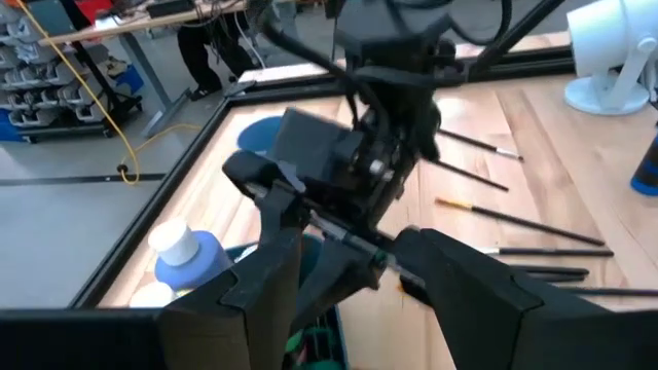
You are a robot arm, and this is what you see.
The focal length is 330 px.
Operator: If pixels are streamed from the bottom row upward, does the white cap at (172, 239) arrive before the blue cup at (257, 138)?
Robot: yes
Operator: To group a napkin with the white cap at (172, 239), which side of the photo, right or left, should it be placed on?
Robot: left
